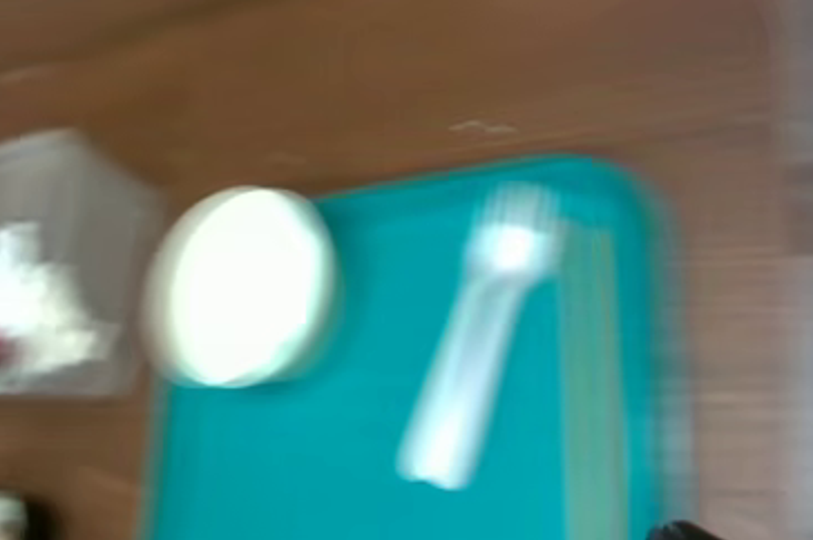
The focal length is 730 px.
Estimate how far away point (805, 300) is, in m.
0.297
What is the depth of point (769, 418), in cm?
29.4
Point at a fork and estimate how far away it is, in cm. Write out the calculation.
Pixel: (512, 248)
Endpoints: (425, 480), (536, 186)
Size in the image = sqrt((536 - 425)^2 + (480 - 186)^2) = 314 px
Real size: about 16.5 cm
Depth = focal length * real size / size in the image = 730 * 16.5 / 314 = 38.4 cm
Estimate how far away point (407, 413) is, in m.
0.391
